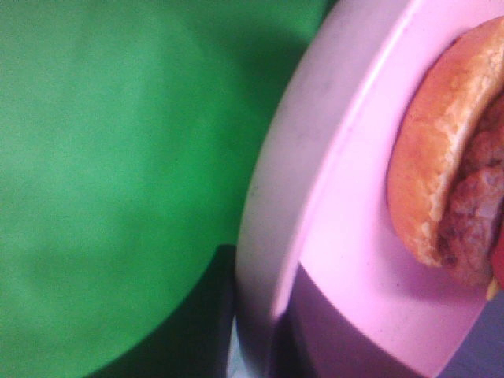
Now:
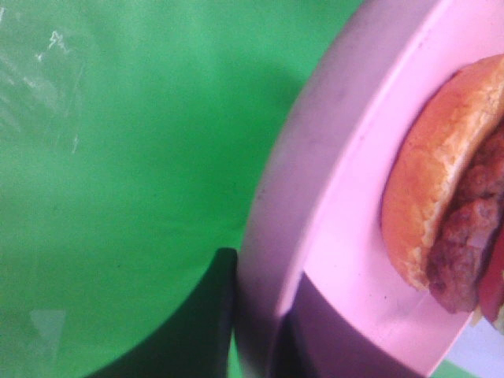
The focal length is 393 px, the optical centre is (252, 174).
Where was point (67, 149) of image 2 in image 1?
out of view
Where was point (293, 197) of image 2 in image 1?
moved
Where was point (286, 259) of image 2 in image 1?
moved
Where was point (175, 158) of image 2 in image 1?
out of view
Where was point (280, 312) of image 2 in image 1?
moved
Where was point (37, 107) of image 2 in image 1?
out of view
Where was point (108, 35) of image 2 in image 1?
out of view
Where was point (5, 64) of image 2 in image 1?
out of view
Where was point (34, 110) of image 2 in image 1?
out of view
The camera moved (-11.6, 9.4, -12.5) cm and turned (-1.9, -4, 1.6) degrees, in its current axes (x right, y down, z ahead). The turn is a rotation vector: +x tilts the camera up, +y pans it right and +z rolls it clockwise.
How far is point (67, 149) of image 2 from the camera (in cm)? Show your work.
In image 1: out of view, so can't triangulate
Estimated depth ≈ 18.7 cm
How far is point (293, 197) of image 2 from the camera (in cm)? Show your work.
In image 1: it moved, so can't triangulate
Estimated depth ≈ 8.5 cm
